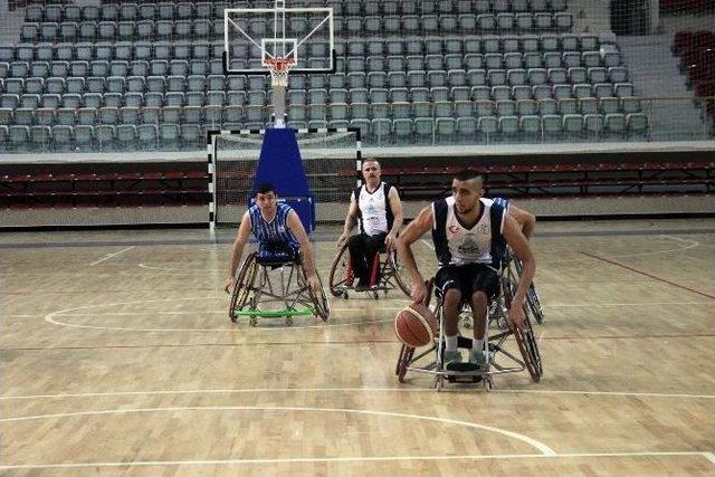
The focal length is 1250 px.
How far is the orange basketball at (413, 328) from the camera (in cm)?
775.0
